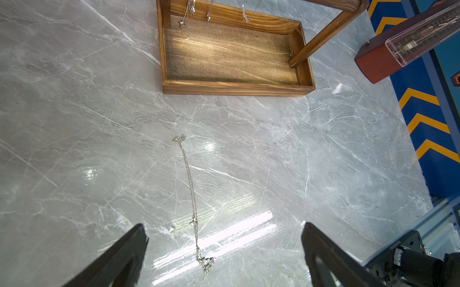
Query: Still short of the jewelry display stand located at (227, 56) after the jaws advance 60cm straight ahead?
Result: no
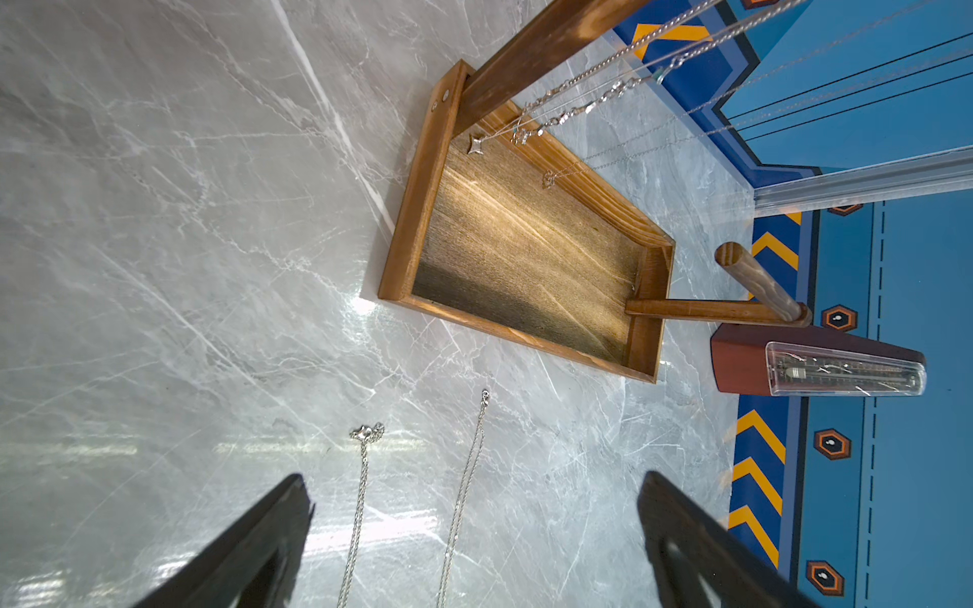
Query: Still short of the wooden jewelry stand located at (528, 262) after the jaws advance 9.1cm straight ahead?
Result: yes
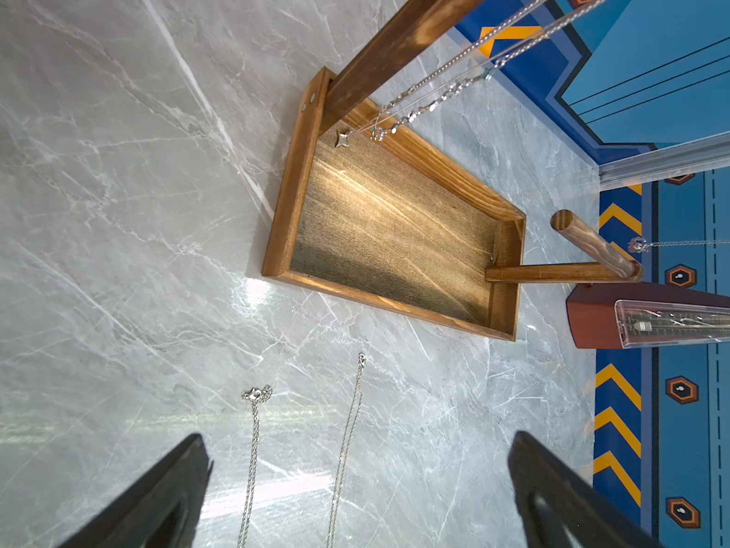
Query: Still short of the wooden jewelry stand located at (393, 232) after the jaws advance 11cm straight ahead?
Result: yes
